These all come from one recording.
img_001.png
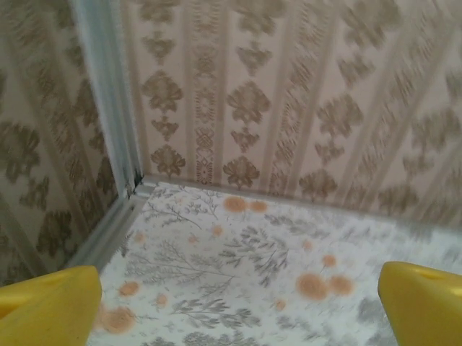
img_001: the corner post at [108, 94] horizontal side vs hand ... left
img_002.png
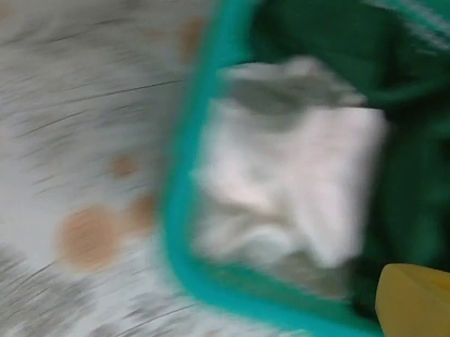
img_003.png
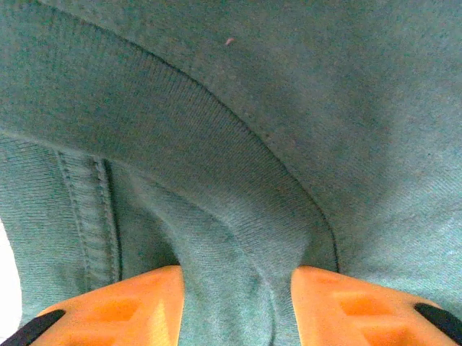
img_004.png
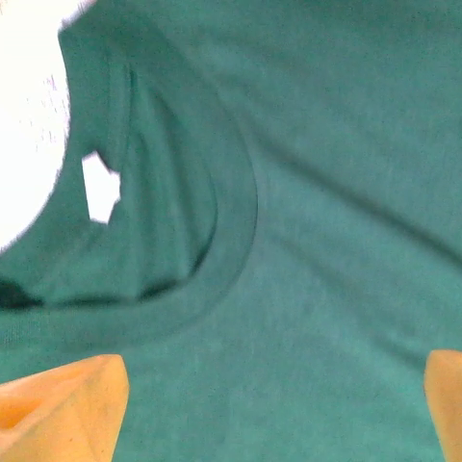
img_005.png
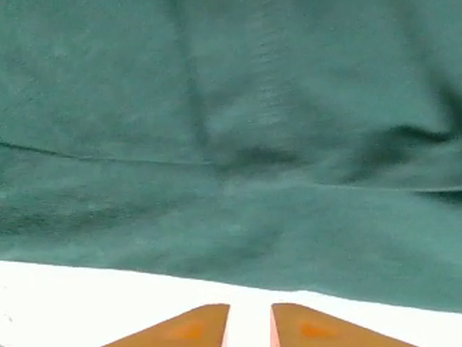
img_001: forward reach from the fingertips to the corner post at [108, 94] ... 380 mm
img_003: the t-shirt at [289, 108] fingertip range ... 57 mm
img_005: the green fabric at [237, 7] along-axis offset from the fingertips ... 83 mm
